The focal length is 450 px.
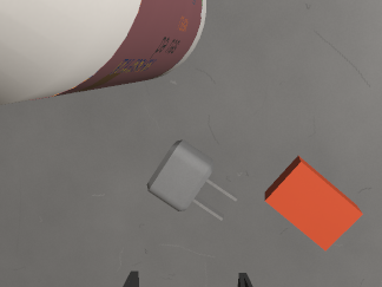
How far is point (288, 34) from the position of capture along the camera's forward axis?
8.72 inches

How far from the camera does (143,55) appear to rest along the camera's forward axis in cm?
14.1

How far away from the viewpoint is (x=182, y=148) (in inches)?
8.59

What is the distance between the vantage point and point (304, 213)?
0.719ft

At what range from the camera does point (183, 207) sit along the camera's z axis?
221 mm

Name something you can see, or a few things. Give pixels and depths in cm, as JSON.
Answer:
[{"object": "plug", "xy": [185, 179], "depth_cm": 21.8}, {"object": "block", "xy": [311, 203], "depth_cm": 21.8}]

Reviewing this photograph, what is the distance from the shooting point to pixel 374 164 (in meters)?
0.23

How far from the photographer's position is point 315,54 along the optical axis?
0.22 metres

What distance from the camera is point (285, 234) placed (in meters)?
0.24
